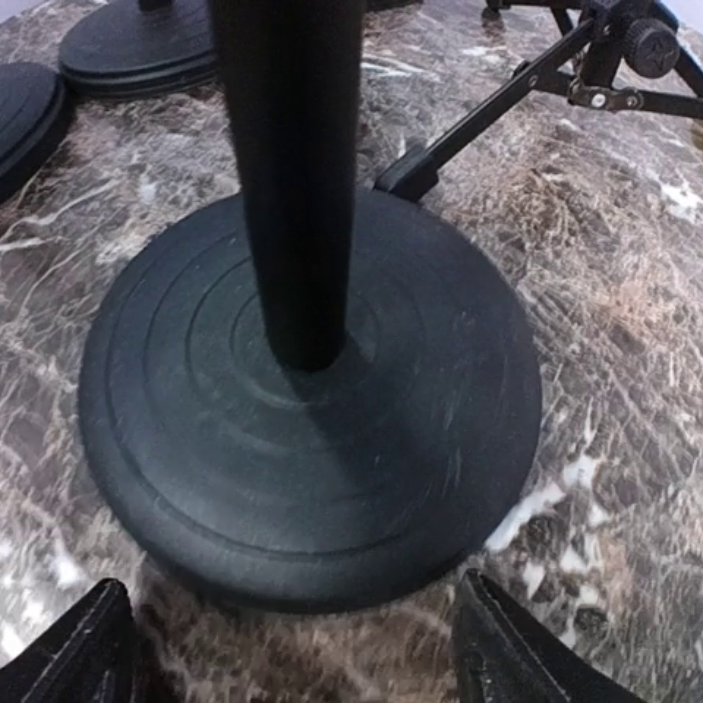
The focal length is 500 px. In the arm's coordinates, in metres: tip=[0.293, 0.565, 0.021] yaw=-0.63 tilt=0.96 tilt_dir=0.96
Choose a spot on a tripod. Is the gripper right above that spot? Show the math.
Tripod: pixel (633, 30)
Going straight down, the gripper lands at: (294, 607)
Error right in the image ≈ 0.115 m
Error up in the image ≈ 0.149 m
Image right, in the arm's axes = (cos(yaw), sin(yaw)) = (cos(-0.63), sin(-0.63)) = (0.808, -0.589)
Image up, in the arm's axes = (-sin(yaw), cos(yaw)) = (0.589, 0.808)
Move = error right × image right + error up × image up = 0.115 × (0.808, -0.589) + 0.149 × (0.589, 0.808) = (0.181, 0.053) m
Target = tip + move = (0.293, 0.565) + (0.181, 0.053) = (0.474, 0.618) m
Distance to move = √(0.181² + 0.053²) = 0.189 m
Lined up (within 0.02 m)? 0.189 ≥ 0.02, so no
